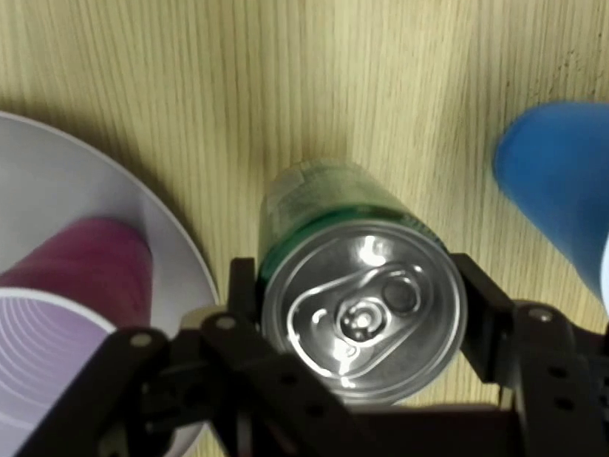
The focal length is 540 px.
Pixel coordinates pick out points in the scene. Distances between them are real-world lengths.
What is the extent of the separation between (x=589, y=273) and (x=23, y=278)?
7.84 inches

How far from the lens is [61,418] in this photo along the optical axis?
0.090 m

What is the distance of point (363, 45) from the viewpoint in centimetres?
26.4

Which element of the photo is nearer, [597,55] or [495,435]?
[495,435]

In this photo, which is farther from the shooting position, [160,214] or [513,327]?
[160,214]

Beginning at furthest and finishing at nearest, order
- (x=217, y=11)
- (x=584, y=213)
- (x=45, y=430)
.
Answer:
(x=217, y=11), (x=584, y=213), (x=45, y=430)

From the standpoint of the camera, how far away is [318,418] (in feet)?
0.288

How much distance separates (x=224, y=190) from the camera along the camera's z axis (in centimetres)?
28.3

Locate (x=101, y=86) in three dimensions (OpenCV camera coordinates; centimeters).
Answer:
(-10.0, -7.0, 25.9)

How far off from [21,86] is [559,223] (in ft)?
0.821

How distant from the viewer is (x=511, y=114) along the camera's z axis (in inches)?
11.10

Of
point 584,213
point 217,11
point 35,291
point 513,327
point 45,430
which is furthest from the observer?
point 217,11

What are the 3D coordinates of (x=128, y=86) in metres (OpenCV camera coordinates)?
(-0.086, -0.070, 0.260)

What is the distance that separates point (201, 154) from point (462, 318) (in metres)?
0.169

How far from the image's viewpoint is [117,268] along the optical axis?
222 mm

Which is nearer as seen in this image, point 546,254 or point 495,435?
point 495,435

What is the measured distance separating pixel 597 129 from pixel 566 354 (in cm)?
14.2

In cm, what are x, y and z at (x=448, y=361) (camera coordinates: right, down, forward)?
(3.9, 3.7, 15.3)

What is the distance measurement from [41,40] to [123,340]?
0.199m

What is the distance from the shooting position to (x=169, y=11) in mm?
250

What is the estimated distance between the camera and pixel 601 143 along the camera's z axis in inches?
8.38

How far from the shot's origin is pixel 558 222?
22.6 cm

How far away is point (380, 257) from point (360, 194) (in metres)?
0.027
